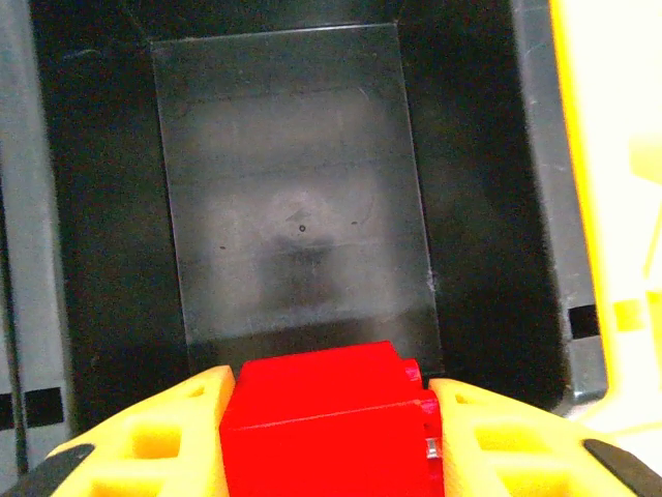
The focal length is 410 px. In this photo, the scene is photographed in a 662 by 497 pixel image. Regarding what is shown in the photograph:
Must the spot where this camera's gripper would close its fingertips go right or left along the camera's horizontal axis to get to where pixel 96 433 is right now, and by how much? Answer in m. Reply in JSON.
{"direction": "left", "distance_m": 0.041}

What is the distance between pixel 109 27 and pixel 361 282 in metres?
0.12

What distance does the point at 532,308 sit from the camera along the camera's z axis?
9.8 cm

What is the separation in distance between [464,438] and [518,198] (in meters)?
0.06

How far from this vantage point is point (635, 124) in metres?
0.17

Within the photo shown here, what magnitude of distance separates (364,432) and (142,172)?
0.10 metres

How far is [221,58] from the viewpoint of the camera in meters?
0.16

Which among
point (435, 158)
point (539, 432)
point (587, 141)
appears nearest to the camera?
point (539, 432)

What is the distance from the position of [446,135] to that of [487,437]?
9.5 centimetres

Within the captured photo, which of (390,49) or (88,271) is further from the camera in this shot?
(390,49)

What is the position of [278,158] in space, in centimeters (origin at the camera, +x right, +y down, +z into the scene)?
(-2.1, -3.5, 15.8)

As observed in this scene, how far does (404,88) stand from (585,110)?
86mm

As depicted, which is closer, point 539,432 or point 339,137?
point 539,432

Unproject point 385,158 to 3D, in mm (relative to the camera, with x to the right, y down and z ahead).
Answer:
(21, -35, 162)

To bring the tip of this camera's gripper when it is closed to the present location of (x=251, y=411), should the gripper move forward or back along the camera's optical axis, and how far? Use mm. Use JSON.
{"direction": "back", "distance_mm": 19}

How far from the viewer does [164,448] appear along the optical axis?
7.3 cm

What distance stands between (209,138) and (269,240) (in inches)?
1.80

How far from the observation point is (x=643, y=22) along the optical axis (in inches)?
6.53

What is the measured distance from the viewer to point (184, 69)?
15.6 centimetres

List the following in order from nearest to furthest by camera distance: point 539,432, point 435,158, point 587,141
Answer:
point 539,432 → point 587,141 → point 435,158

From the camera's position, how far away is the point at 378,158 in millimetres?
161

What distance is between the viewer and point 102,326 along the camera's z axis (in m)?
0.09

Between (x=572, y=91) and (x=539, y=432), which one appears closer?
(x=539, y=432)

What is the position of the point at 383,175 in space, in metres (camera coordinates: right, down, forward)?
(0.020, -0.029, 0.161)

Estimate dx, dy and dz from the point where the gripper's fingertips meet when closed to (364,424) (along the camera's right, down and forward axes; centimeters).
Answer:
(0.4, -0.4, -2.2)

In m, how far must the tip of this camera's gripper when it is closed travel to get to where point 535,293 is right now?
0.05

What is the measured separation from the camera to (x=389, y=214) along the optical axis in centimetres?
16.1
